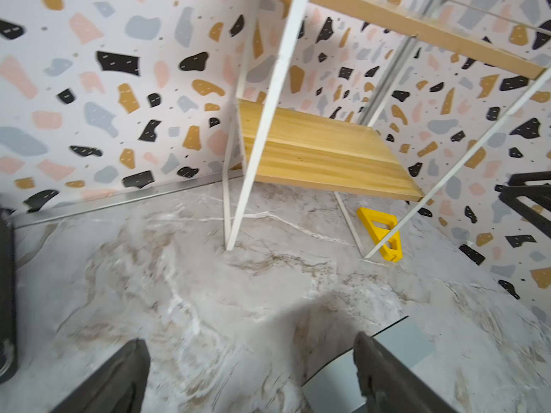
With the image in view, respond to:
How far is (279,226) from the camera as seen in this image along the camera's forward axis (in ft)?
1.55

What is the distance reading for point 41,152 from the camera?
1.000 feet

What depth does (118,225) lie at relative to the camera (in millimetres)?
361

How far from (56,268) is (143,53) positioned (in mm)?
295

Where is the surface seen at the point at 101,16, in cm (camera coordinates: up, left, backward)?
(20.5, 20.1, -26.2)

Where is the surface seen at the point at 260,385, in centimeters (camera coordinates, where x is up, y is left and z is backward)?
(-20.9, 2.0, -29.0)

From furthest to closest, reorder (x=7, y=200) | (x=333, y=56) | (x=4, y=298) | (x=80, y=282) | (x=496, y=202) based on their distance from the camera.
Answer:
(x=496, y=202) → (x=333, y=56) → (x=7, y=200) → (x=80, y=282) → (x=4, y=298)

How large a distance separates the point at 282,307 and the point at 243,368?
0.10 metres

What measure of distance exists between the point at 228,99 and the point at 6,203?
379 millimetres

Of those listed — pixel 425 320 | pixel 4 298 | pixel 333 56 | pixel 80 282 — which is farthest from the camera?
pixel 333 56

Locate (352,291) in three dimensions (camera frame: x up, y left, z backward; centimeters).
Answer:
(-14.1, -13.1, -43.3)

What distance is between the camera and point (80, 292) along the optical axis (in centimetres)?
28.3

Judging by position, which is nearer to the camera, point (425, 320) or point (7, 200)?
point (7, 200)

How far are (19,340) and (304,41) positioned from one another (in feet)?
1.95

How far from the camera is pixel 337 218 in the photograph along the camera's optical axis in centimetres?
55.0

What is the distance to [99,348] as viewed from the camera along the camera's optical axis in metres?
0.25

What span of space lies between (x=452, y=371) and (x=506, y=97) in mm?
531

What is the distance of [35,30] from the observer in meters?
0.23

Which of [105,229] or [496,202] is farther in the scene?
[496,202]

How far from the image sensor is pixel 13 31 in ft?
0.73

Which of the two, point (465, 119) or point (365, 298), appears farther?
point (465, 119)

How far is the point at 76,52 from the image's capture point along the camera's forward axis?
10.45 inches

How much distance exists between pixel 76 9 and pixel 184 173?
0.28m
